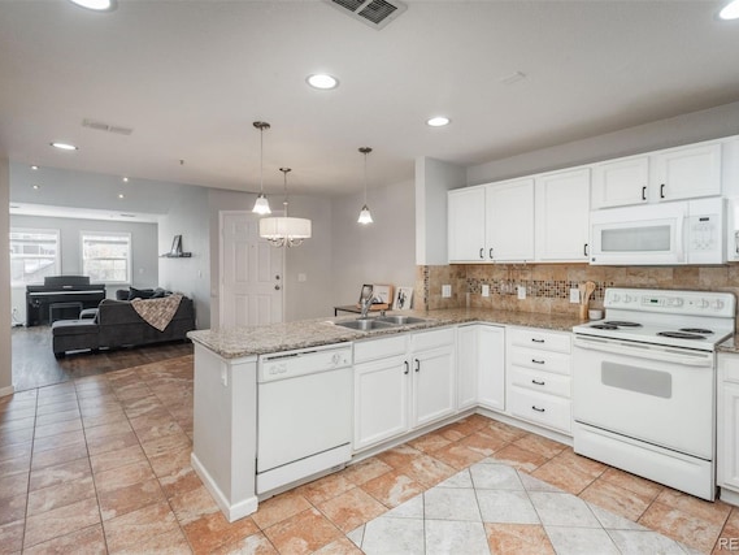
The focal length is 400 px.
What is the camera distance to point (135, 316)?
623 cm

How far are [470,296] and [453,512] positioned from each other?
242cm

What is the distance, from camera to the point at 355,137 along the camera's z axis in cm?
331

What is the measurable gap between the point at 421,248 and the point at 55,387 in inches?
163

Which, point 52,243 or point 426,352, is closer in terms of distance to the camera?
point 426,352

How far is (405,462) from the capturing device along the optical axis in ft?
8.83

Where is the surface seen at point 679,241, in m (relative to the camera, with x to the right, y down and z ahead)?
(1.99, -0.23, 2.46)

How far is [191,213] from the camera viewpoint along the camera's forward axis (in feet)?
23.5

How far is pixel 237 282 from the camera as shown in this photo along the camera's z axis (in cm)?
621

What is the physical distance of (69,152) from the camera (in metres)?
3.82

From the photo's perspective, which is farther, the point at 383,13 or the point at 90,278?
the point at 90,278

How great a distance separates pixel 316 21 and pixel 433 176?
2.30 meters

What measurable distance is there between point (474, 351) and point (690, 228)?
5.76 feet

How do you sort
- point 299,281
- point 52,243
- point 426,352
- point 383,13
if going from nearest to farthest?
point 383,13 → point 426,352 → point 299,281 → point 52,243

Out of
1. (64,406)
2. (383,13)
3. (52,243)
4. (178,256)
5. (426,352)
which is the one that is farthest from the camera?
(52,243)

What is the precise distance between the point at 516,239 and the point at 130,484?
3315 millimetres

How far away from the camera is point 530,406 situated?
303 cm

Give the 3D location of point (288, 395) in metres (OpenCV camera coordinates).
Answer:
(-0.45, 0.67, 2.29)

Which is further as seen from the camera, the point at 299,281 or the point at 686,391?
the point at 299,281

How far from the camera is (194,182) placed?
17.1 feet

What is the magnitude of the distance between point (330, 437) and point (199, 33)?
2.27 m

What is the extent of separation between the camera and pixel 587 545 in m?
1.84

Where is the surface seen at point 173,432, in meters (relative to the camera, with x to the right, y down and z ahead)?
(-1.54, 1.22, 3.23)
